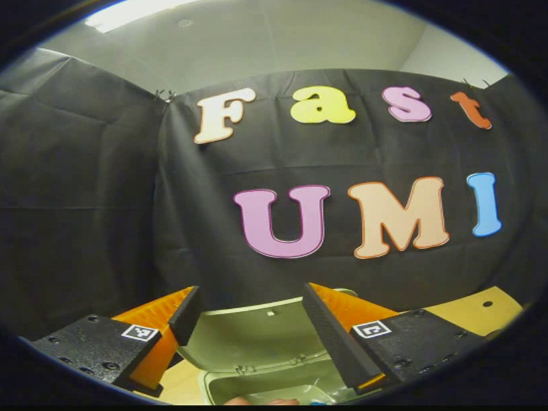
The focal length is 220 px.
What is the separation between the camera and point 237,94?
737 millimetres

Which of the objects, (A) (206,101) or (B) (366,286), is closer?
(B) (366,286)

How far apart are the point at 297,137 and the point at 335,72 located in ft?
1.27

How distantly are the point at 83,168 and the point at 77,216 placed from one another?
0.17 meters

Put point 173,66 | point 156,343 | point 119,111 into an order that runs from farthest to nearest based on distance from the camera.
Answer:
1. point 173,66
2. point 119,111
3. point 156,343

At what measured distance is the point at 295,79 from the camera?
0.69 m

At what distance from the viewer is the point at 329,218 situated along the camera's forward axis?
655 millimetres

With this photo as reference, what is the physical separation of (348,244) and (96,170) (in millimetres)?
868

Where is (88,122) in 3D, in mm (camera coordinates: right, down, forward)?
(-594, -313, 425)

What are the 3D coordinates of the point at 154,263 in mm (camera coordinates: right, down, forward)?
(-496, 282, 748)

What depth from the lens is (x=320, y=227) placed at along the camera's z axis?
0.66 m

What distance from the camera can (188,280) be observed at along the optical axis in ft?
2.59

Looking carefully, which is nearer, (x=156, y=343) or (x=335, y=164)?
(x=156, y=343)

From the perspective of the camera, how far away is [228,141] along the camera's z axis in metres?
0.74

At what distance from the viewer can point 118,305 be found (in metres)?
0.51

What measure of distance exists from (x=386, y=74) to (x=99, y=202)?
1.21 m

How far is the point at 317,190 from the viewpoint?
663mm

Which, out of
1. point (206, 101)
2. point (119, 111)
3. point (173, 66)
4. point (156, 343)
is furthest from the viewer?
point (173, 66)

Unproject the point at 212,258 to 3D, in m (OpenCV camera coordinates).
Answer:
(-0.234, 0.235, 0.757)

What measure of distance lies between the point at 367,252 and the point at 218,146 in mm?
683

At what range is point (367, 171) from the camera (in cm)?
63.6

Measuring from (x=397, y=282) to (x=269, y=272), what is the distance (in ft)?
1.54

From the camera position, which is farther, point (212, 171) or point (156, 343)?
point (212, 171)
